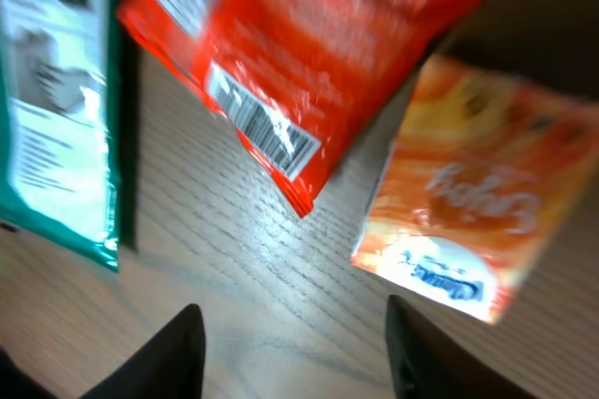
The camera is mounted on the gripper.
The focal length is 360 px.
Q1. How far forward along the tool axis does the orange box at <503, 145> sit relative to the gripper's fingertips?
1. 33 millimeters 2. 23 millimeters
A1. 1.

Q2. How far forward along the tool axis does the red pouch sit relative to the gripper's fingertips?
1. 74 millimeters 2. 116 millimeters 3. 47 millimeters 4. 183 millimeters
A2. 3.

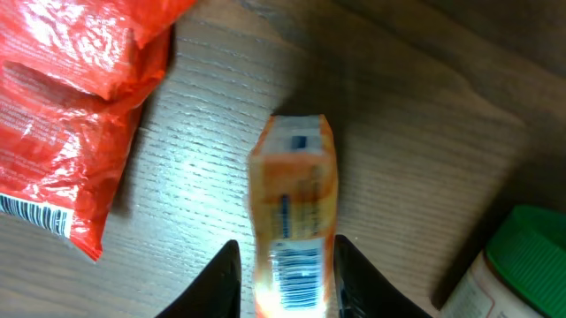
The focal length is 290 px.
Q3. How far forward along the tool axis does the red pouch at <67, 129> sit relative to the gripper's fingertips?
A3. 26 millimeters

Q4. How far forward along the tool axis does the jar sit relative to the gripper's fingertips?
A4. 8 millimeters

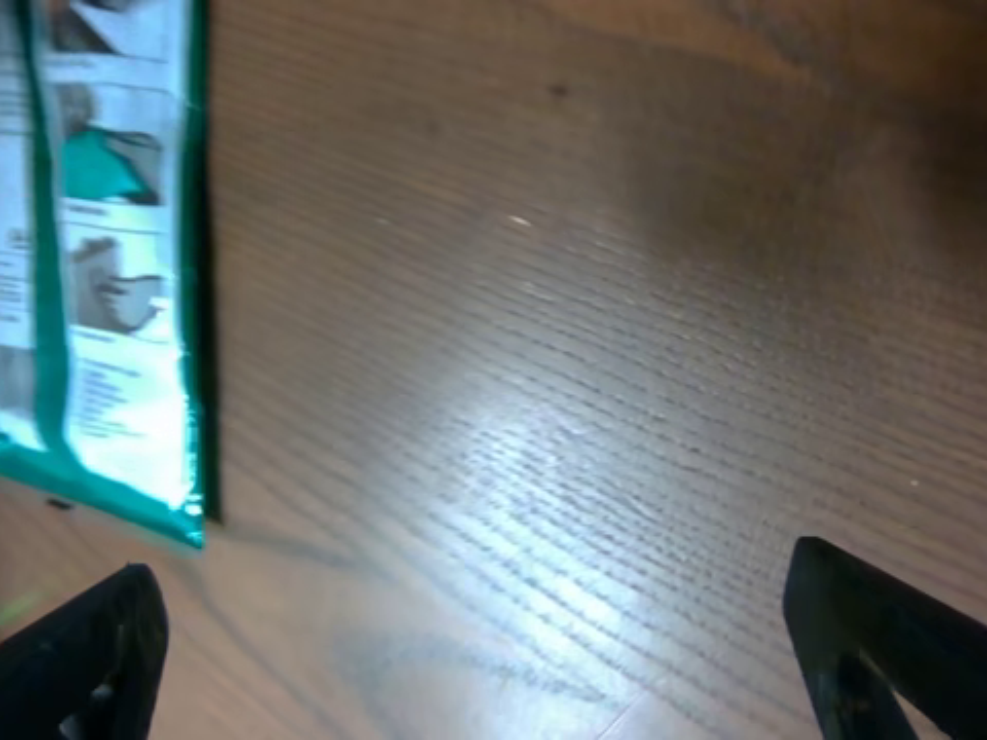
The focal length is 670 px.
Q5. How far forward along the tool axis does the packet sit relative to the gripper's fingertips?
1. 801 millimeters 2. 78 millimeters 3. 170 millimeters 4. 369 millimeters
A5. 3.

